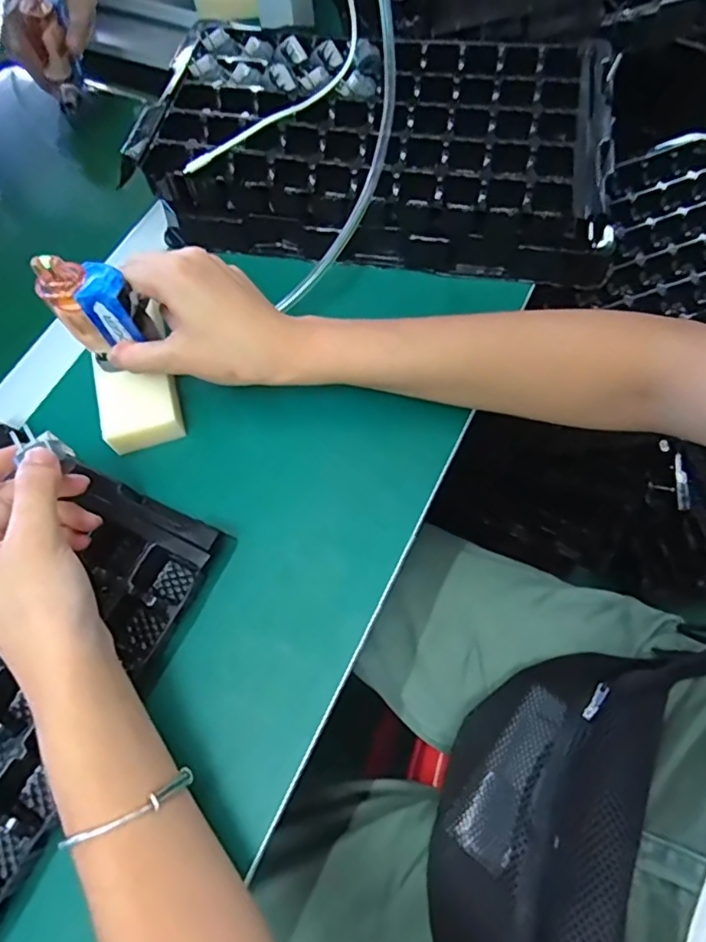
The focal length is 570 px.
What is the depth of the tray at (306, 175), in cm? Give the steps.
Edges: (139, 166), (573, 194)
Actual size ≈ 36.6 cm
Size in pixels = √((573 - 139)² + (194 - 166)²) = 435 px
Distance from the camera = focal length · actual size / size in pixels = 570 · 36.6 / 435 = 48.0 cm
